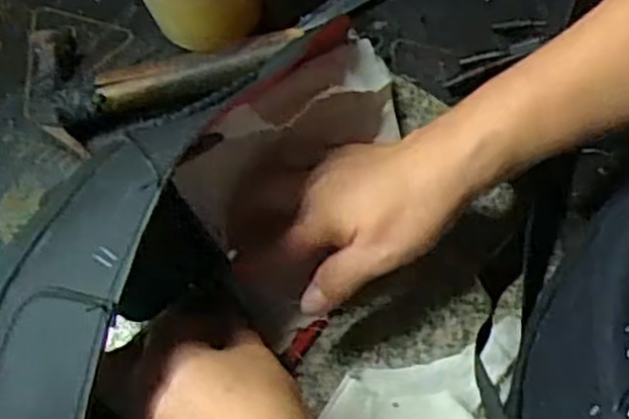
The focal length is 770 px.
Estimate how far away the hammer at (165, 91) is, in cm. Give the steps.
Opposite edges: (31, 35), (304, 33)
Physical span parallel to the image plane ≈ 18.4 cm
Span in the image = √((304 − 31)² + (35 − 33)²) = 273 px
Distance = focal length × physical span / span in the image = 770 × 18.4 / 273 = 51.9 cm
